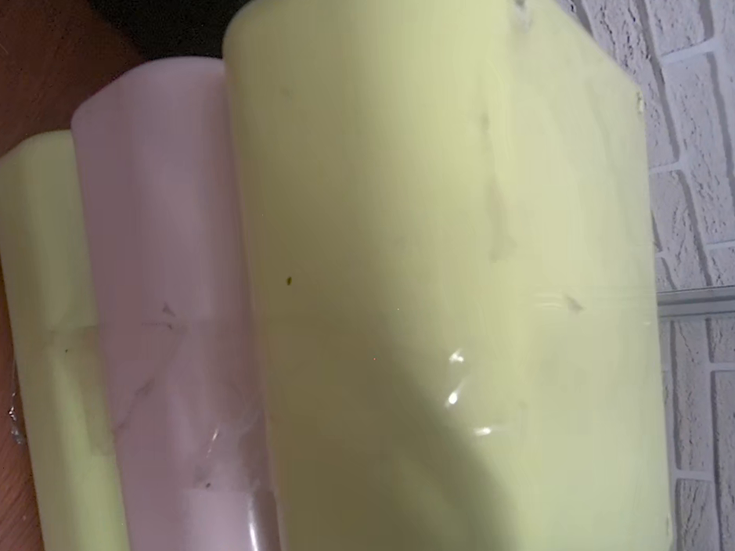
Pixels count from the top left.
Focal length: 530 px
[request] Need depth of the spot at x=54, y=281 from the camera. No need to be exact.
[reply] The spot at x=54, y=281 sits about 20 cm away.
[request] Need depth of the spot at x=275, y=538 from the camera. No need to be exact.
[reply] The spot at x=275, y=538 sits about 15 cm away.
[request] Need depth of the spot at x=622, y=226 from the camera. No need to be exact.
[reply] The spot at x=622, y=226 sits about 19 cm away.
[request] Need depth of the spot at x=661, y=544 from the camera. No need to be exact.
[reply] The spot at x=661, y=544 sits about 21 cm away.
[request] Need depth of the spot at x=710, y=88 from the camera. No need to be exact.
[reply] The spot at x=710, y=88 sits about 53 cm away.
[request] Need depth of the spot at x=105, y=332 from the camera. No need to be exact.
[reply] The spot at x=105, y=332 sits about 17 cm away.
